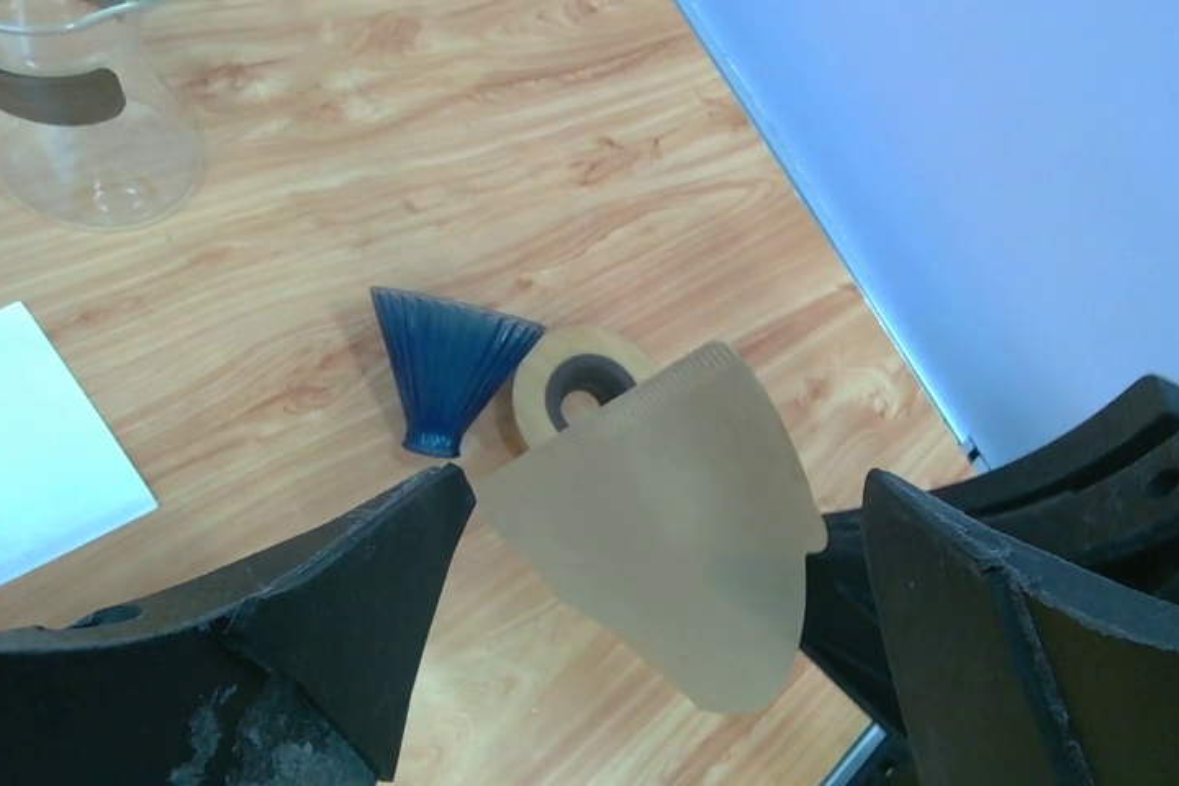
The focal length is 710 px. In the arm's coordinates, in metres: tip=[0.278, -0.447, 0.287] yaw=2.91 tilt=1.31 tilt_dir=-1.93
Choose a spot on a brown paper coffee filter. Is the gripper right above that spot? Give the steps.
Brown paper coffee filter: pixel (657, 511)
Where the gripper would land: (573, 530)
Offset right in the picture ≈ 0.015 m
Offset up in the picture ≈ 0.002 m
Picture right, in the arm's axes = (cos(yaw), sin(yaw)) = (cos(2.91), sin(2.91)) = (-0.973, 0.230)
Picture up, in the arm's axes = (-sin(yaw), cos(yaw)) = (-0.230, -0.973)
Move = offset right × picture right + offset up × picture up = 0.015 × (-0.973, 0.230) + 0.002 × (-0.230, -0.973) = (-0.015, 0.002) m
New position = tip + move = (0.278, -0.447) + (-0.015, 0.002) = (0.263, -0.445) m
Length of the move = √((-0.015)² + 0.002²) = 0.015 m
Lined up (within 0.02 m)? 0.015 < 0.02, so yes
